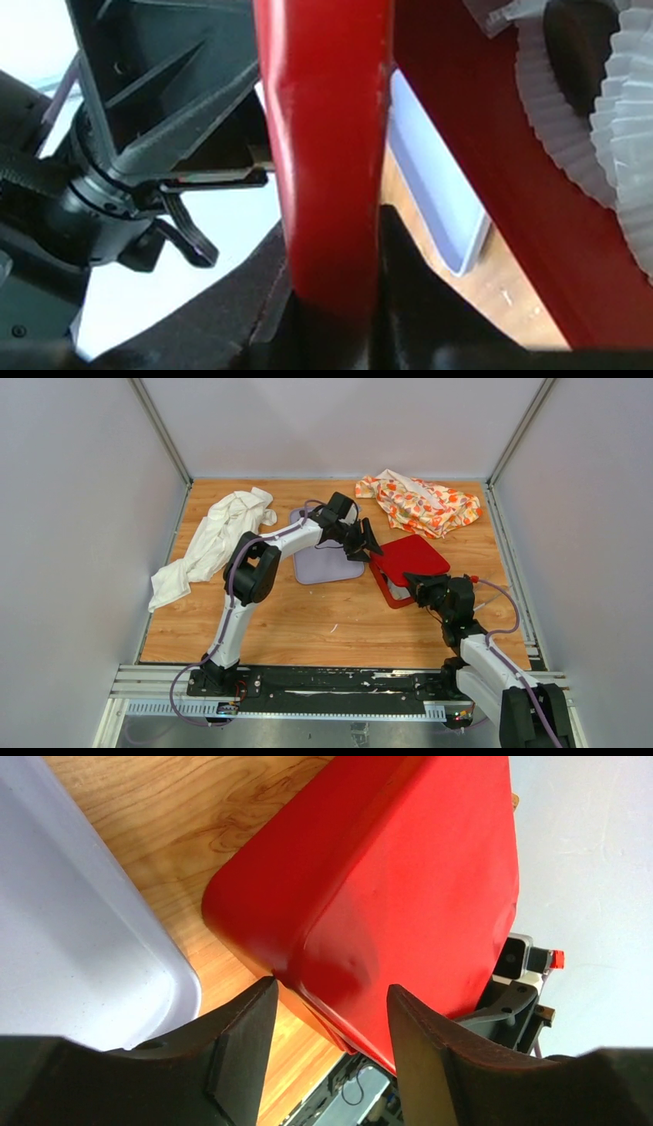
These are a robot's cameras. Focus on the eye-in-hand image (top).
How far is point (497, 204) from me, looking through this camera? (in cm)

around 19.5 centimetres

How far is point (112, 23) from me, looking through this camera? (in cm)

around 27.2 centimetres

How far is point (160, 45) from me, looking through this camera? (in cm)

around 26.6 centimetres

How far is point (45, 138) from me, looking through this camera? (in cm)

around 34.0 centimetres

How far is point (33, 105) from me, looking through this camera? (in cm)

around 33.5 centimetres

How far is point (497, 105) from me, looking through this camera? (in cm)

around 21.2 centimetres

